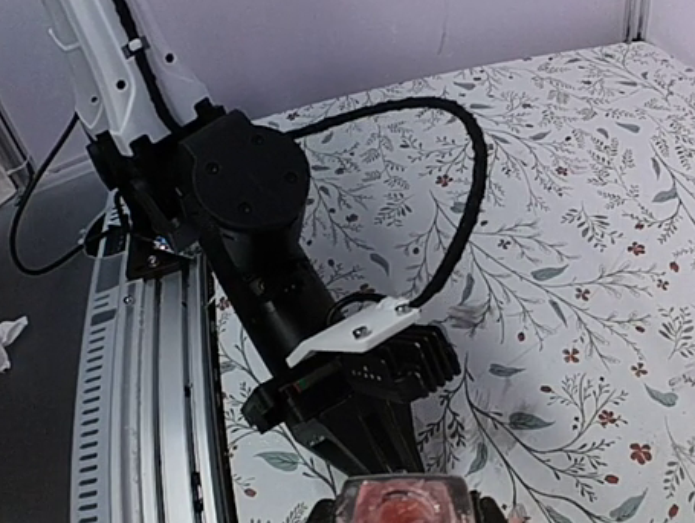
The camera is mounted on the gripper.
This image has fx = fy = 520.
camera range to the spot at pixel (x=622, y=101) (inches) ... 23.0
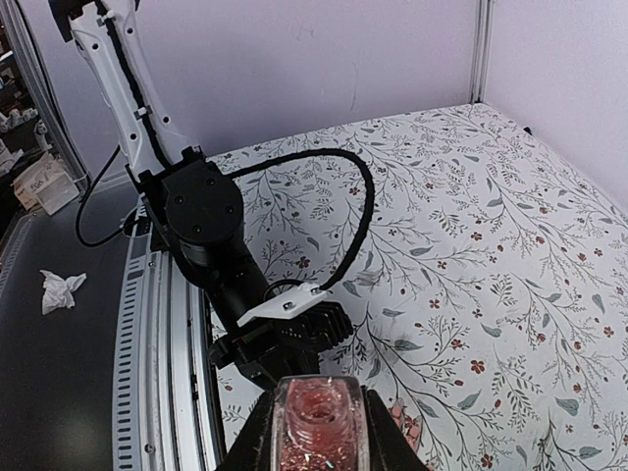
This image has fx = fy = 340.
camera range to the spot at pixel (x=215, y=143) (inches) ... 28.8
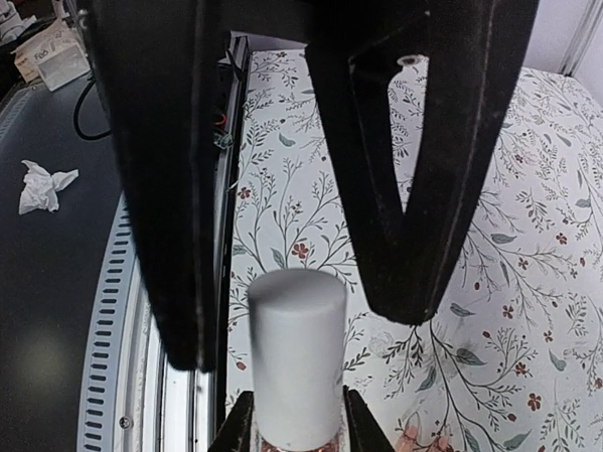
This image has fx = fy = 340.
camera range to the spot at pixel (x=294, y=88) (inches) ... 18.7
